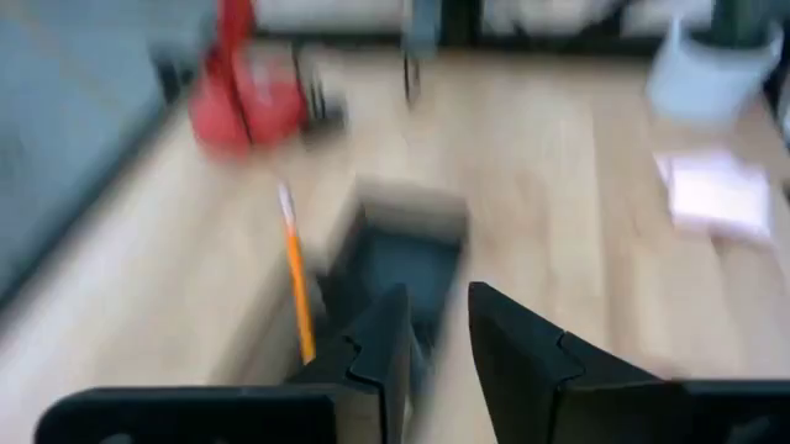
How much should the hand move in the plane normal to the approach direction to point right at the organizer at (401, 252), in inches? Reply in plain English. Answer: Go 0.3 inches to the left and 3.7 inches down.
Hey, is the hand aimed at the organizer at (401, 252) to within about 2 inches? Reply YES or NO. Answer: NO
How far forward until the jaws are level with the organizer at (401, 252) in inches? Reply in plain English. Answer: 9.7 inches or so.
